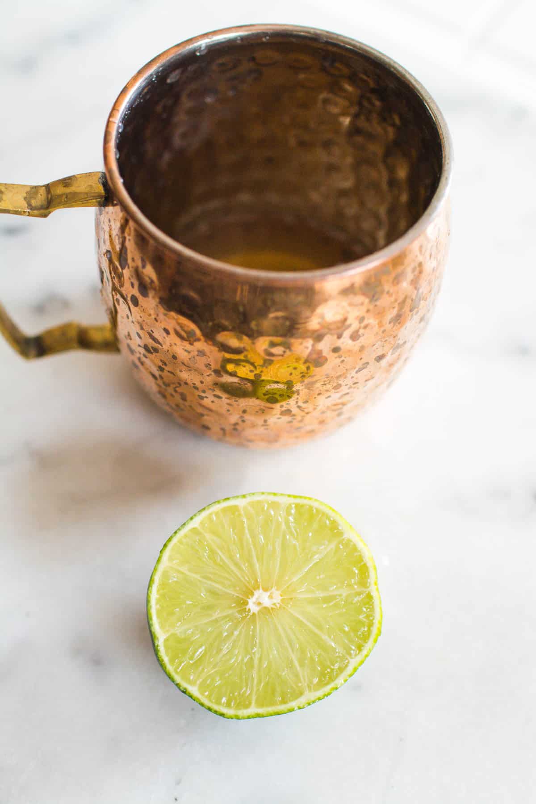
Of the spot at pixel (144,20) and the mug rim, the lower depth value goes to the mug rim.
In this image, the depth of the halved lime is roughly 11 inches.
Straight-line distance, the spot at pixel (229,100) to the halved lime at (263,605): 5 inches.
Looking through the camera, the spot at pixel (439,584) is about 12 inches away.
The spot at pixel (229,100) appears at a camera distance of 12 inches.
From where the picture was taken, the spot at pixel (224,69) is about 12 inches away.
